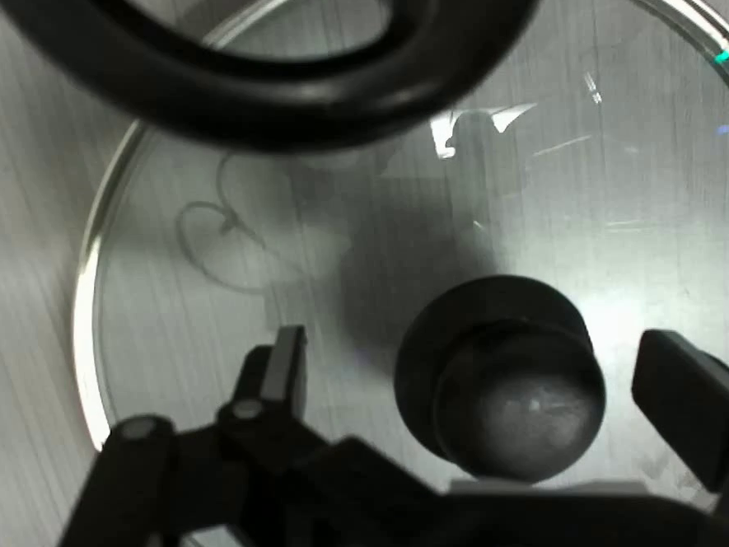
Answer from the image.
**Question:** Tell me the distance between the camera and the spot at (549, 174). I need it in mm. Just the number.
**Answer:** 198

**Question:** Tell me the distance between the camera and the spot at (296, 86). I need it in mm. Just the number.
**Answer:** 75

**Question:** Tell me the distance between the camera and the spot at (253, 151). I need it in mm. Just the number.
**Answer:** 80

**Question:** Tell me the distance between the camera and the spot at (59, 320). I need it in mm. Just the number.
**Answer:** 189

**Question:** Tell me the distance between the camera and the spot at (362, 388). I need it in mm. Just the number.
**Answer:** 207

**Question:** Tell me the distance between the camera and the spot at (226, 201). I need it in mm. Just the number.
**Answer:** 187

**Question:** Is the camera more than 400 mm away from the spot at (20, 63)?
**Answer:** nope

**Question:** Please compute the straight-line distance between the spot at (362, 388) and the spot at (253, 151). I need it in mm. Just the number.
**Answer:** 140

